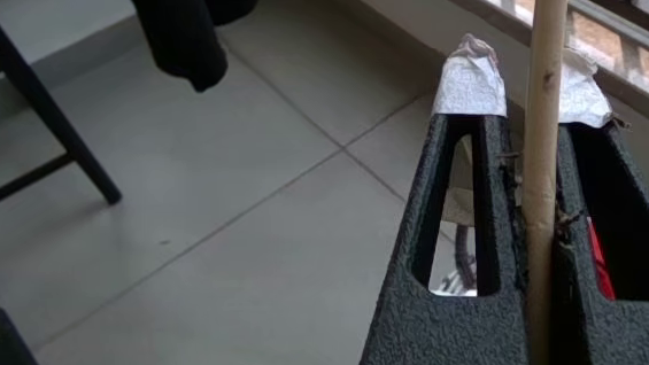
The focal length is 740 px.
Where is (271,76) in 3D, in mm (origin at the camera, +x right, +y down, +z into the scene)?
(-102, -220, 1547)

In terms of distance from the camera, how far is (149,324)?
1.23m

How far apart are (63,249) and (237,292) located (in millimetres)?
335

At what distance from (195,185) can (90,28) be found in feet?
1.56

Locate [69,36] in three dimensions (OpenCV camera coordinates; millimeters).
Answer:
(-515, -307, 1616)

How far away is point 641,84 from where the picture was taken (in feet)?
3.06

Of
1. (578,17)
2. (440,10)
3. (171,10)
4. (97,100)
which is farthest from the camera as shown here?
(97,100)

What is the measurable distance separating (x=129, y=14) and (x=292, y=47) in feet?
1.17

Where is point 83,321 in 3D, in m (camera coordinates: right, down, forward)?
(-0.361, 0.208, 1.257)

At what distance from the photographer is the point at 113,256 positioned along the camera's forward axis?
1.33m

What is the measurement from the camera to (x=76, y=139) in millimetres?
1301

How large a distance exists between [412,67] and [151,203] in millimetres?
548

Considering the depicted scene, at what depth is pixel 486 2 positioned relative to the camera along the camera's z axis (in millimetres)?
1137

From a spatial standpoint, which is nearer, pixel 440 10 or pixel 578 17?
pixel 578 17

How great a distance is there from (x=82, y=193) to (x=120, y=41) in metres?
0.39

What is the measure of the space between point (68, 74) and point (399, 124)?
0.74 m

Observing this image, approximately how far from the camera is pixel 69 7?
1.59m

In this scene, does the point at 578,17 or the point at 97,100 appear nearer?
the point at 578,17

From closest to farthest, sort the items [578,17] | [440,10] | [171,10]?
[171,10]
[578,17]
[440,10]

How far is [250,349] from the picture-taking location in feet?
3.78

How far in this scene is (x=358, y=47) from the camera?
5.080ft

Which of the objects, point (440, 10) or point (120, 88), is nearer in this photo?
point (440, 10)

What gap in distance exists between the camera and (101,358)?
3.953 feet
